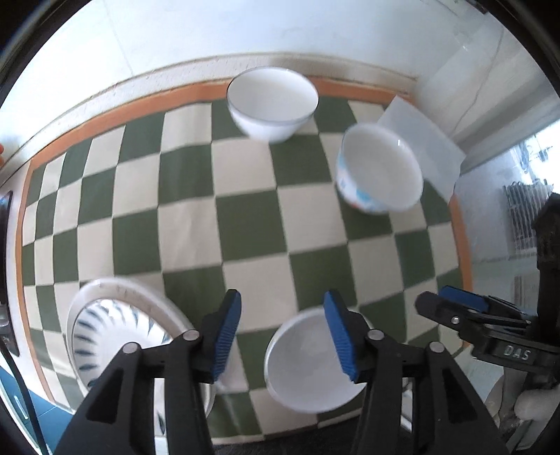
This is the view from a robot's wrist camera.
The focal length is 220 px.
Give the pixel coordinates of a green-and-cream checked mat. (244, 217)
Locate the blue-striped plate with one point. (116, 336)
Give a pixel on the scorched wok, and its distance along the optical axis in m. I can't see the scorched wok here.
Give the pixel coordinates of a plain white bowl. (273, 102)
